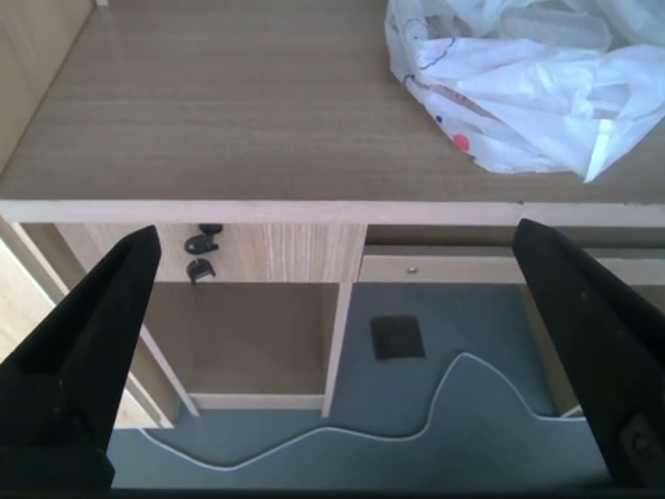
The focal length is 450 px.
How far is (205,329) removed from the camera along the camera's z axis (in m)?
0.901

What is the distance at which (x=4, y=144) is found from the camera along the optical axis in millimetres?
363

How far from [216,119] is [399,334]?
0.789 metres

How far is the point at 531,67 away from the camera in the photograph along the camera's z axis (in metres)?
0.343

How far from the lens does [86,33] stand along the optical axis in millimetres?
492

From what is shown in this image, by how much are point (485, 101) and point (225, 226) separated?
0.772 ft

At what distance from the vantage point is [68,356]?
0.266ft

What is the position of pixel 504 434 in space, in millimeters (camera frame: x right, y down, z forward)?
(359, 388, 976)

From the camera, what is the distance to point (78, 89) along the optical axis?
43.2 centimetres

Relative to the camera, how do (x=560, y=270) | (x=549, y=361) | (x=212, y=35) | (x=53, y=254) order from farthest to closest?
(x=549, y=361)
(x=212, y=35)
(x=53, y=254)
(x=560, y=270)

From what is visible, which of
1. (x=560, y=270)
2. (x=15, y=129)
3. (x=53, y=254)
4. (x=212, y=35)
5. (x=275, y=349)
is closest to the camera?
(x=560, y=270)

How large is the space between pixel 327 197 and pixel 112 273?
0.908ft

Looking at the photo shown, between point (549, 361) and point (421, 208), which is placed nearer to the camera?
point (421, 208)

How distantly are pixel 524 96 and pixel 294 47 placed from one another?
0.260 meters

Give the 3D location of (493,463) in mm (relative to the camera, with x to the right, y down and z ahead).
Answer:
(325, 434, 941)

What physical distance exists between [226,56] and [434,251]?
0.990 feet

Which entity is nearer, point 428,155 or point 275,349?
point 428,155

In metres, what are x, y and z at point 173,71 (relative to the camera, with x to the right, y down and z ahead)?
(-0.165, -0.185, 0.460)

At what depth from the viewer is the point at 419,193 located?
0.381 meters

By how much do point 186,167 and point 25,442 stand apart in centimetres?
33.9

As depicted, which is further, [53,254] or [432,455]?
[432,455]

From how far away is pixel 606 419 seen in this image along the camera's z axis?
0.302 feet

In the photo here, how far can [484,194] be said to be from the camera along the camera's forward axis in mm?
385
